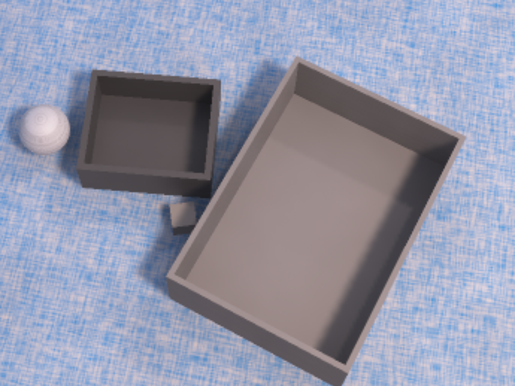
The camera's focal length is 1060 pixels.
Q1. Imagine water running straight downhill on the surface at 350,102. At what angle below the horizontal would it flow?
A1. 90 degrees.

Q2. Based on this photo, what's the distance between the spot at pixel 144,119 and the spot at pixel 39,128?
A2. 8.7 centimetres.

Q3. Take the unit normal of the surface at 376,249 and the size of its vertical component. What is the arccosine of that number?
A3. 0 degrees.

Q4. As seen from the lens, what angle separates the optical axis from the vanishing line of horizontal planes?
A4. 69 degrees.

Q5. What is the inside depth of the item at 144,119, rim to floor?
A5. 3.3 centimetres.

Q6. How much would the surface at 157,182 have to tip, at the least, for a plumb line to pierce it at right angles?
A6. 89 degrees.

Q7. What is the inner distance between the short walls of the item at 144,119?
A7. 9.1 centimetres.

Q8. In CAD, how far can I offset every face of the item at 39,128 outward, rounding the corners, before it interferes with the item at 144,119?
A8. 1.3 centimetres.

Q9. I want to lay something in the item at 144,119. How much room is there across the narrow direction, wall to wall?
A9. 7.5 centimetres.

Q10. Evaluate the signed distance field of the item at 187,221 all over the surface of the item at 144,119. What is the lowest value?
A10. 1.1 centimetres.

